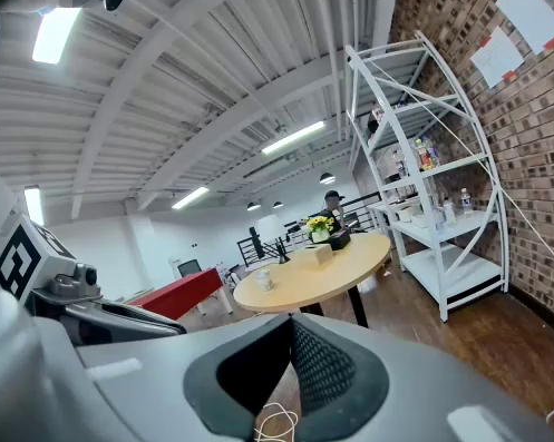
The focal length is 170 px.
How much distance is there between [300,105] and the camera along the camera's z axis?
2630 mm

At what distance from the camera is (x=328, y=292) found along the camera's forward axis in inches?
20.20

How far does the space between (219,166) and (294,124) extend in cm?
203.3

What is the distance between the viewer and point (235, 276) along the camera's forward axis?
322.6cm

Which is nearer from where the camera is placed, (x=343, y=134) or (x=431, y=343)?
(x=431, y=343)

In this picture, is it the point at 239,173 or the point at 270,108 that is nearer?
the point at 270,108

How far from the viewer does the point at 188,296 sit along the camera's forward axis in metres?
1.805

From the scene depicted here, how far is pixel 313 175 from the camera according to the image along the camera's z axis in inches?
192.81

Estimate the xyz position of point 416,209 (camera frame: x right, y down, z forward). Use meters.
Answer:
(1.252, -0.123, 1.235)

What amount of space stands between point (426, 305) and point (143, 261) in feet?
16.277

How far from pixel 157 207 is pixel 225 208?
85.77 inches

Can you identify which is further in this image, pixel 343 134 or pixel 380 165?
pixel 343 134

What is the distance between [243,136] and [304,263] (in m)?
2.975

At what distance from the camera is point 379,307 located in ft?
3.848

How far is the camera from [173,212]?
15.333 ft

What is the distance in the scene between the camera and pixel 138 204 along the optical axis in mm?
3562

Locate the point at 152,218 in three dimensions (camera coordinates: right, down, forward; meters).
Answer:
(-3.286, -0.103, 3.979)

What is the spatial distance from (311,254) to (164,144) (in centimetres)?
291.9

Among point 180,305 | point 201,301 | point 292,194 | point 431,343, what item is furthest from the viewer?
point 292,194

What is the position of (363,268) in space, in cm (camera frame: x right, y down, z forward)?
(32.6, 17.9, 56.8)

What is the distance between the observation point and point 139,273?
3.342 meters

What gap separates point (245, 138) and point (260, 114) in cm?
117.3

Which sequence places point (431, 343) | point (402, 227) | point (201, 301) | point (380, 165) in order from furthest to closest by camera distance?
point (380, 165)
point (201, 301)
point (402, 227)
point (431, 343)
